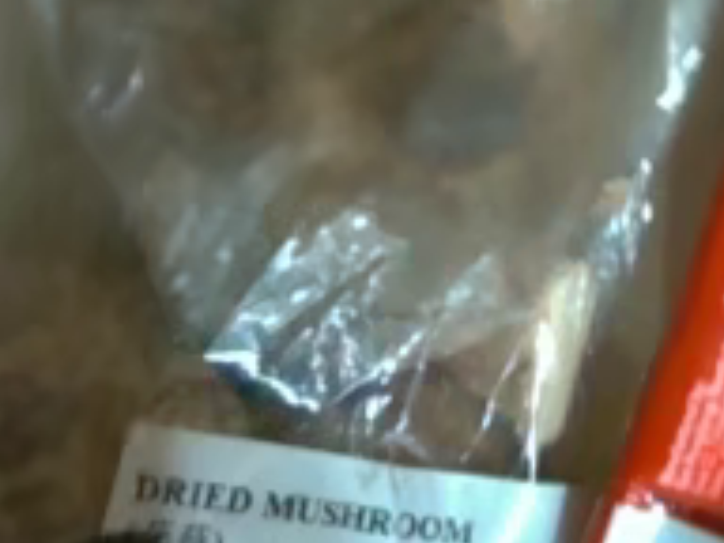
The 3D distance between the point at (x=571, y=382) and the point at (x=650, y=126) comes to 1.0 inches.
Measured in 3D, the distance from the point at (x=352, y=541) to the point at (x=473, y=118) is 1.6 inches.
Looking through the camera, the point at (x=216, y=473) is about 4.5 inches away.
